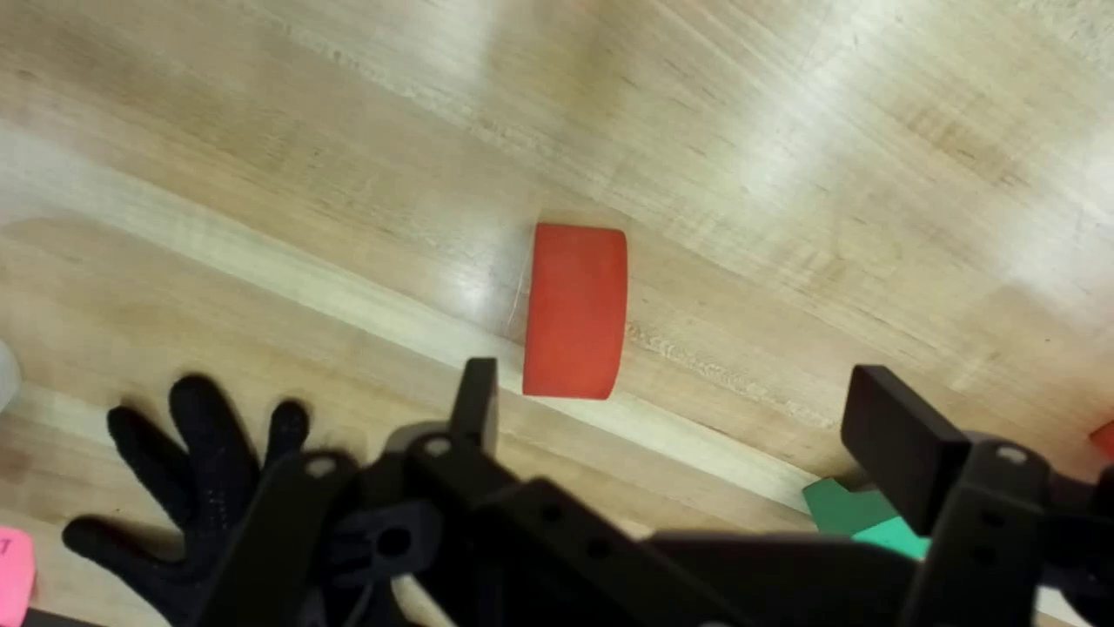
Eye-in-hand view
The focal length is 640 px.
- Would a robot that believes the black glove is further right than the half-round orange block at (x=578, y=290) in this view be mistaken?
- Yes.
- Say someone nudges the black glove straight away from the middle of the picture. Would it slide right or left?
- Left.
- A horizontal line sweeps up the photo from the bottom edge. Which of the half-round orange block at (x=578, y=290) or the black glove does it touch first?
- The black glove.
